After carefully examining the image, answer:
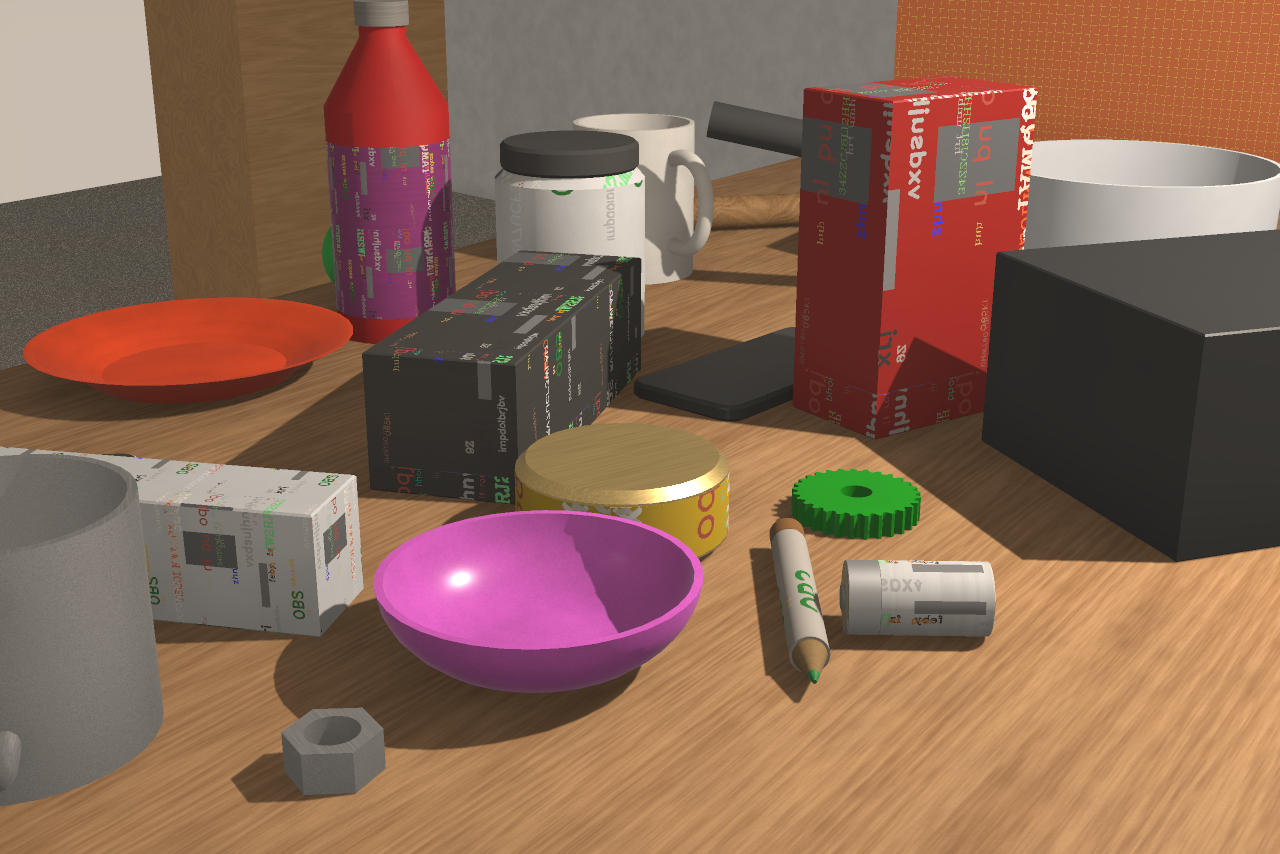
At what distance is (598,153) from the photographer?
813 millimetres

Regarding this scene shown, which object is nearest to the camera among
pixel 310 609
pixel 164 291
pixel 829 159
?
pixel 310 609

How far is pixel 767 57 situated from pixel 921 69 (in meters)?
2.92

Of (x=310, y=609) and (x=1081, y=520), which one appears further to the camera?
(x=1081, y=520)

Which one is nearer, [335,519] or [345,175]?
[335,519]

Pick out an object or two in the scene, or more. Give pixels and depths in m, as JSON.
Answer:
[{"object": "phone", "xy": [728, 379], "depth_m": 0.787}, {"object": "battery", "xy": [917, 598], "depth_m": 0.520}]

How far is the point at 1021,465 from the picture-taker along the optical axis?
0.69 metres

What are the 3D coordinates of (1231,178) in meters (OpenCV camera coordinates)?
(0.364, -0.153, 0.942)

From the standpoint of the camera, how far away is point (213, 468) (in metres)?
0.56

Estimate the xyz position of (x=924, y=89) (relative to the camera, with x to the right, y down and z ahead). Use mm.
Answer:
(133, -157, 713)

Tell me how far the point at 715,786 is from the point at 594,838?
43 mm

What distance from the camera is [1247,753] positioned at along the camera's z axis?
0.46m

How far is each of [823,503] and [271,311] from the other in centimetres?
39.9

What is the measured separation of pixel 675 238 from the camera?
100.9 cm

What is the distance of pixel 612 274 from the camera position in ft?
2.54

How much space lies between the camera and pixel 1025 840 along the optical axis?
41.9 cm

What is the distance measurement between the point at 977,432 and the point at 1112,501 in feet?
0.38

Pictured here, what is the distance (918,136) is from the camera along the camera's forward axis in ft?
2.25
